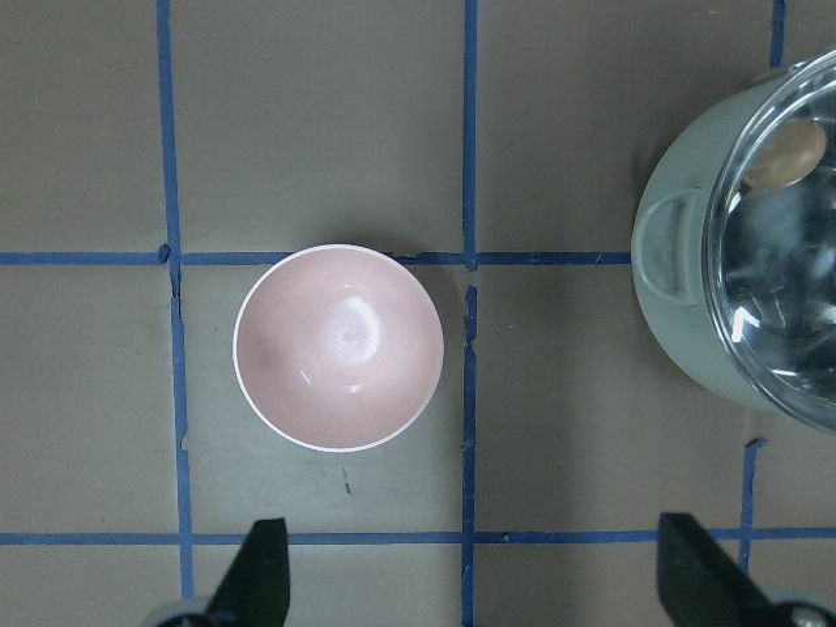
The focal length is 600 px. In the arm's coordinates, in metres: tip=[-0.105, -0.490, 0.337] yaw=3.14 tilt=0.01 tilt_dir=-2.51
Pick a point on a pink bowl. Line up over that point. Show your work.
Pink bowl: pixel (337, 342)
Where the gripper would land: (435, 357)
Offset right in the image ≈ -0.077 m
Offset up in the image ≈ 0.004 m
Image right, in the arm's axes = (cos(yaw), sin(yaw)) = (cos(3.14), sin(3.14)) = (-1.000, 0.002)
Image up, in the arm's axes = (-sin(yaw), cos(yaw)) = (-0.002, -1.000)
Move = offset right × image right + offset up × image up = -0.077 × (-1.000, 0.002) + 0.004 × (-0.002, -1.000) = (0.077, -0.004) m
New position = tip + move = (-0.105, -0.490) + (0.077, -0.004) = (-0.028, -0.494) m
Distance to move = √(0.077² + (-0.004)²) = 0.077 m
Lined up before moving (within 0.02 m)? 0.077 ≥ 0.02, so no
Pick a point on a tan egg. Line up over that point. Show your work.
Tan egg: pixel (790, 153)
Where the gripper would land: (435, 357)
Offset right in the image ≈ 0.244 m
Offset up in the image ≈ 0.140 m
Image right, in the arm's axes = (cos(yaw), sin(yaw)) = (cos(3.14), sin(3.14)) = (-1.000, 0.002)
Image up, in the arm's axes = (-sin(yaw), cos(yaw)) = (-0.002, -1.000)
Move = offset right × image right + offset up × image up = 0.244 × (-1.000, 0.002) + 0.140 × (-0.002, -1.000) = (-0.244, -0.140) m
New position = tip + move = (-0.105, -0.490) + (-0.244, -0.140) = (-0.349, -0.630) m
Distance to move = √((-0.244)² + (-0.140)²) = 0.281 m
Lined up before moving (within 0.02 m)? 0.281 ≥ 0.02, so no
